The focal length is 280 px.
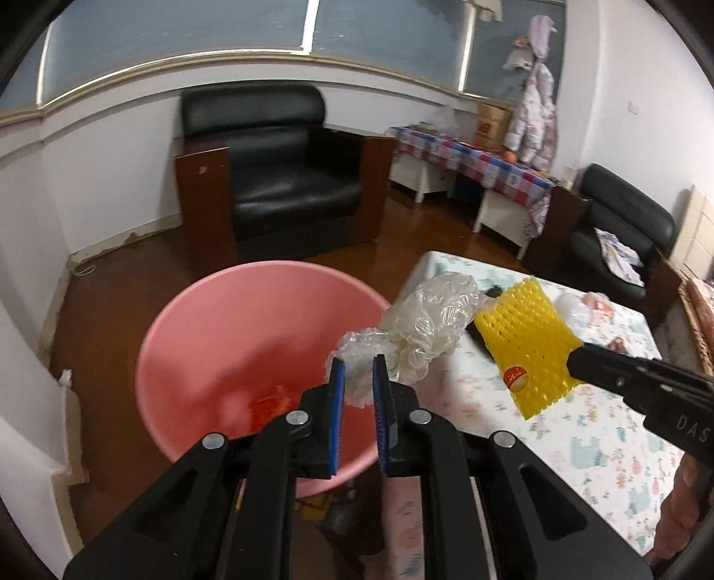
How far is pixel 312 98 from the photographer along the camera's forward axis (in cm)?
121.9

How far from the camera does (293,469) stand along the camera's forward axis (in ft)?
0.218

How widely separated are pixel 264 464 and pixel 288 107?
1535 millimetres

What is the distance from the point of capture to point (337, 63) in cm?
123.2

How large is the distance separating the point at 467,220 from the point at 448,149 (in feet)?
1.781

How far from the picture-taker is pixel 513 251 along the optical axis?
1.569 meters

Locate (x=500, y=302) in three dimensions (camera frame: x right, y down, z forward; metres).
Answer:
(0.088, 0.005, 0.154)

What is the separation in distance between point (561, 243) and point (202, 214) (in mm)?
1637

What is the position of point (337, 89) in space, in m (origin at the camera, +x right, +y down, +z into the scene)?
(-0.138, -1.314, 1.409)

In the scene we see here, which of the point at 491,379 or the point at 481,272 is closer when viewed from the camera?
the point at 491,379

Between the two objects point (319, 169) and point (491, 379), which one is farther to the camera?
point (319, 169)

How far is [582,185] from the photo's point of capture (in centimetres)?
130.0

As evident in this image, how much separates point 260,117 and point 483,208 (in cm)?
141.4

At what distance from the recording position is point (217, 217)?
0.817 meters

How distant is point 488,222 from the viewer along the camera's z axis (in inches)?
62.84

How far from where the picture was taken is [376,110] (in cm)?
167.9

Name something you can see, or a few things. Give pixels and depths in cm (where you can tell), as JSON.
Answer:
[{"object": "pink basin", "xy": [214, 321], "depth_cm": 26.5}, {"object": "black armchair", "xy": [277, 179], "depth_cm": 102.7}, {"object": "yellow foam net", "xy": [527, 344]}, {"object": "crumpled clear plastic wrap", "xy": [424, 321]}]

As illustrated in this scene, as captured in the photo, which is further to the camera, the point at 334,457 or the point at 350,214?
the point at 350,214
